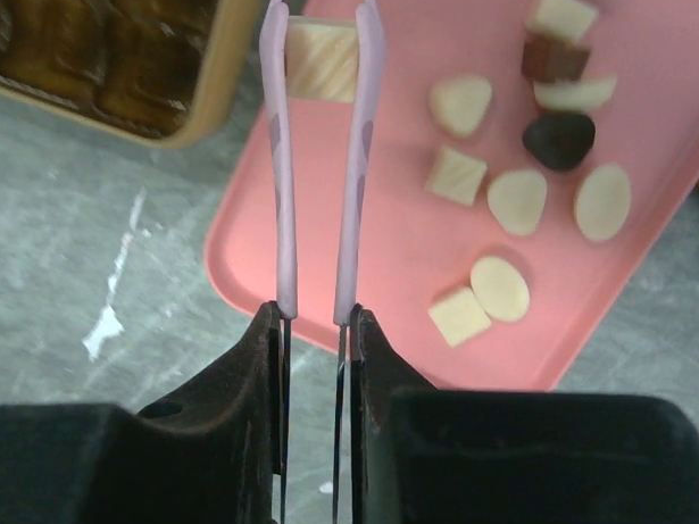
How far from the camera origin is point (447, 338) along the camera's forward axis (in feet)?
0.919

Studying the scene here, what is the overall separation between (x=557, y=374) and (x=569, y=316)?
0.036 meters

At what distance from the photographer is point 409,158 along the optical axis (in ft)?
0.873

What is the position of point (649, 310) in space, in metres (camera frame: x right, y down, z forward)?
(0.181, 0.029, 0.297)

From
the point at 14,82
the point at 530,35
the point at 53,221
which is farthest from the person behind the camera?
the point at 53,221

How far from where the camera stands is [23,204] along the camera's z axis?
0.274 m

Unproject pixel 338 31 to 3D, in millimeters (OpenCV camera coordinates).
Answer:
(-4, -73, 155)

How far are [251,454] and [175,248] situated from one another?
0.215m

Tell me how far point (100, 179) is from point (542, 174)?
0.242 meters

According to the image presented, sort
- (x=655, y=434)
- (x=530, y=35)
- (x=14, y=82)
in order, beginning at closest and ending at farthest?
(x=655, y=434), (x=14, y=82), (x=530, y=35)

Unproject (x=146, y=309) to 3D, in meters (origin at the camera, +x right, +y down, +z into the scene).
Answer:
(-0.122, 0.028, 0.293)

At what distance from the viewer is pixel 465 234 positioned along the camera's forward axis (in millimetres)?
277

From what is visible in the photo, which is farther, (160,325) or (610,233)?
(160,325)

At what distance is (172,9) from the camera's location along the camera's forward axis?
0.745 feet

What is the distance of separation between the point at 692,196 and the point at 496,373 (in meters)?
0.150

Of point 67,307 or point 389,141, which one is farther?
point 67,307

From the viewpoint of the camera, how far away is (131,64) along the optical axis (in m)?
0.241

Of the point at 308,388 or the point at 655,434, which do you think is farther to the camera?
the point at 308,388

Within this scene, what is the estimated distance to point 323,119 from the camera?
0.852 feet

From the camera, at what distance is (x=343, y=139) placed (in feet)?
0.863

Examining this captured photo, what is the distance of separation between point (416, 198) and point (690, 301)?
7.07 inches

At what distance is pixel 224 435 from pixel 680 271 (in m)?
0.307

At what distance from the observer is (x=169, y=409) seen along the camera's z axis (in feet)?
0.236
